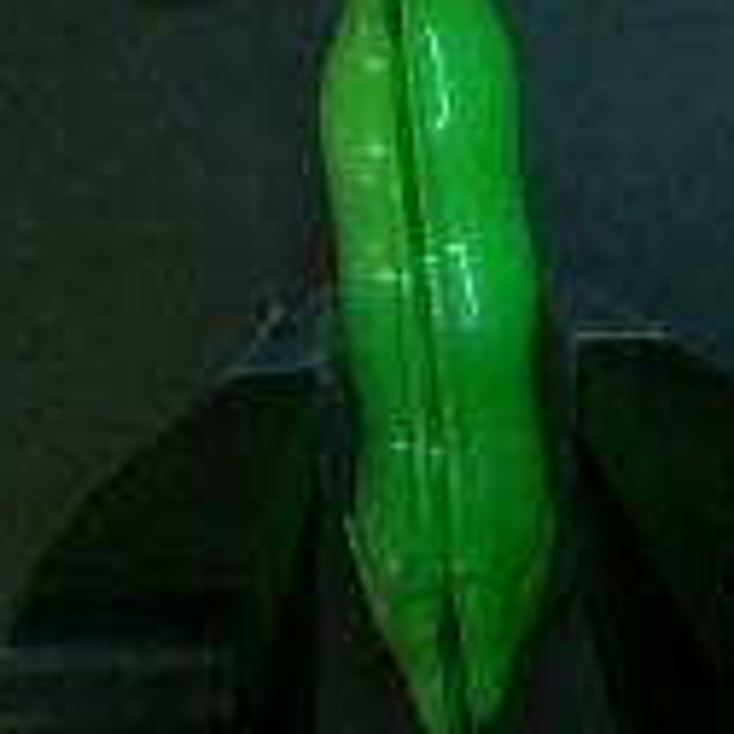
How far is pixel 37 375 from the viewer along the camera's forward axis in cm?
18.1

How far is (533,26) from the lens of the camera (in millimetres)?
163

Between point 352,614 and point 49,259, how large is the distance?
0.255 ft

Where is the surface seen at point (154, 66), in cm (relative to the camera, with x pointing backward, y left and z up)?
(-17.4, 4.1, 4.4)

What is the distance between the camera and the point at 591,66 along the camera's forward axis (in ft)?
0.532

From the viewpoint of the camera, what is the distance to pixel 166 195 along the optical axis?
0.175 metres

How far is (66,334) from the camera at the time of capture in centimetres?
18.0

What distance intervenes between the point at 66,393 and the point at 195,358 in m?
0.026

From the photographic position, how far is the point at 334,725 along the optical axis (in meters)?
0.176

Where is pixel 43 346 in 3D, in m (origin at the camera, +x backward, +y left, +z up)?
(-0.181, 0.063, 0.003)

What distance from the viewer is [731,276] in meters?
0.160

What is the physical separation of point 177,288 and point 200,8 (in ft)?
0.133

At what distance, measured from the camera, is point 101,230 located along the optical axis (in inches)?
7.00

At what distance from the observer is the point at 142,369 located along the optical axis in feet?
0.584

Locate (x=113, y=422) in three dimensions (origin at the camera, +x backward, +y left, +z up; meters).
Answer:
(-0.180, 0.049, -0.008)
